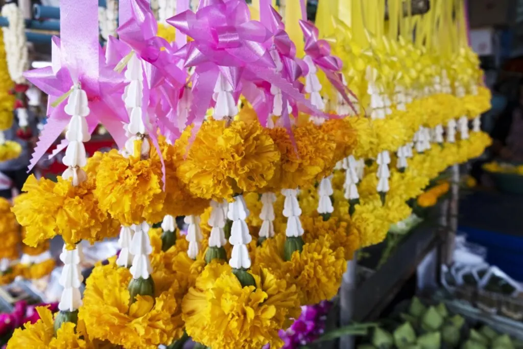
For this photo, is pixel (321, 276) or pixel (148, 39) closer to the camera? Pixel (148, 39) sits closer.
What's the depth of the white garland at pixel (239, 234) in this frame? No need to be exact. Its depth is about 38 centimetres.
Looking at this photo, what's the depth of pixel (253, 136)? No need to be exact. Pixel (253, 136) sits about 37 centimetres away.
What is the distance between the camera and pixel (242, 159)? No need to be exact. About 36 centimetres from the camera.
